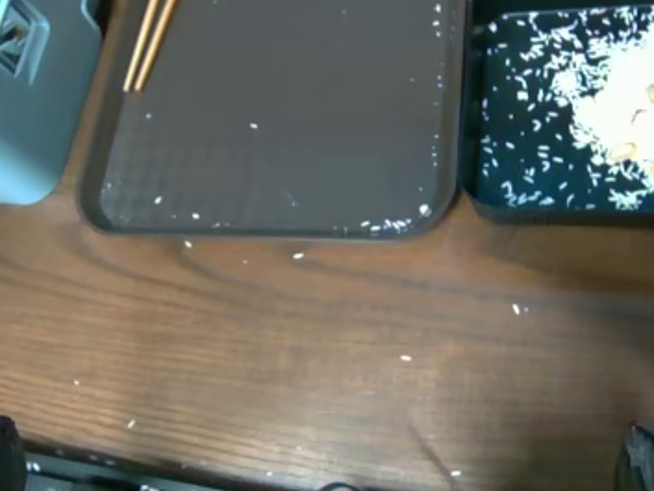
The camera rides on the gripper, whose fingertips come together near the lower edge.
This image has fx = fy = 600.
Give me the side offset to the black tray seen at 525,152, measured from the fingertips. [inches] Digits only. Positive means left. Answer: -5.5
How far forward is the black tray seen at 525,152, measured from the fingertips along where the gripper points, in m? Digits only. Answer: 0.319
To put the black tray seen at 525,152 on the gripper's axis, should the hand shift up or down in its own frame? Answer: down
